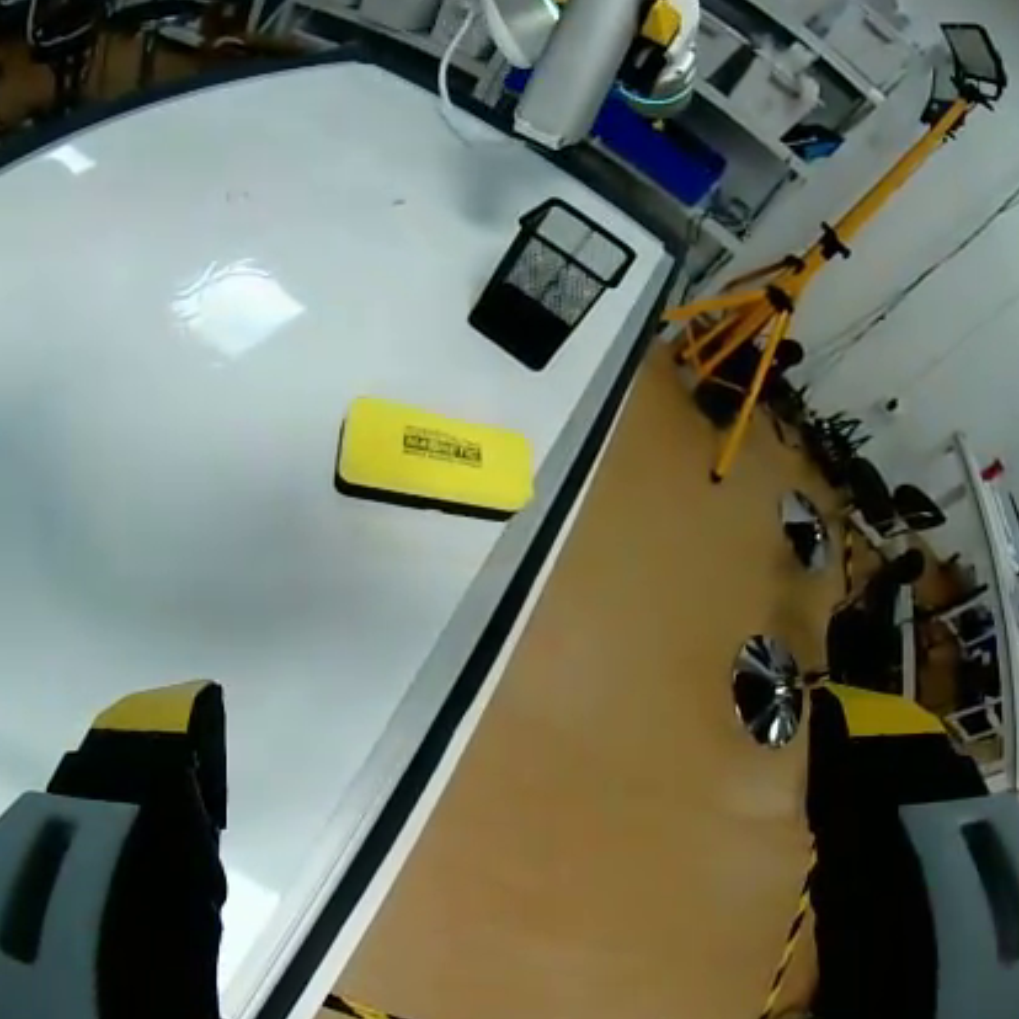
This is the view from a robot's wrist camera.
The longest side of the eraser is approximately 10.9cm.
